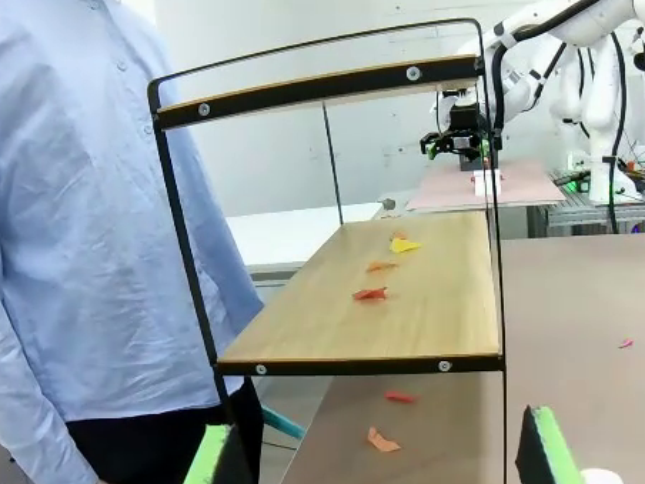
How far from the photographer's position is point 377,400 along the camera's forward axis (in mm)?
567

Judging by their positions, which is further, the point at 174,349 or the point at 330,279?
the point at 174,349

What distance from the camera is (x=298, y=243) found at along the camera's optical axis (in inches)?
51.52

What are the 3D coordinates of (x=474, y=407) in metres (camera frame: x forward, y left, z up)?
(0.515, -0.163, -0.176)

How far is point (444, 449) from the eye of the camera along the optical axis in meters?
0.459

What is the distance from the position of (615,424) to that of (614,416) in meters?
0.016

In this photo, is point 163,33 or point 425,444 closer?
point 425,444

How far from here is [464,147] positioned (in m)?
0.935

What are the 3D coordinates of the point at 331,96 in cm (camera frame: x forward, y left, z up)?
(29.3, -0.5, 8.5)

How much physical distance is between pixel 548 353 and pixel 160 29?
183.6 cm

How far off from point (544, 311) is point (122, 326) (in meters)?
0.569

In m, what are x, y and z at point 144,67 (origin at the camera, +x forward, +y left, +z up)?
(0.610, 0.227, 0.225)

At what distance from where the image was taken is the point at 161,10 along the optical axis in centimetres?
184.5

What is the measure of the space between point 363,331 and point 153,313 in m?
0.265

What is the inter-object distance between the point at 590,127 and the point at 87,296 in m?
1.842

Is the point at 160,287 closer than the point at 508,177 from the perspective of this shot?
Yes

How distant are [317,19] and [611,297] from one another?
308.5 cm

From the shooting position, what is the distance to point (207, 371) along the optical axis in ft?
1.848

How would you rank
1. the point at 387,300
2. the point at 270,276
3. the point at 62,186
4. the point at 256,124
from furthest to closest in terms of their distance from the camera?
the point at 256,124 → the point at 270,276 → the point at 62,186 → the point at 387,300

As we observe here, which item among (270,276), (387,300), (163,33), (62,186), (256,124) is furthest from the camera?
(256,124)

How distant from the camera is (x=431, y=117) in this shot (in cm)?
332.3

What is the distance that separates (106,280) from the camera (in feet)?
1.617

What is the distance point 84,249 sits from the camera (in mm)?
480
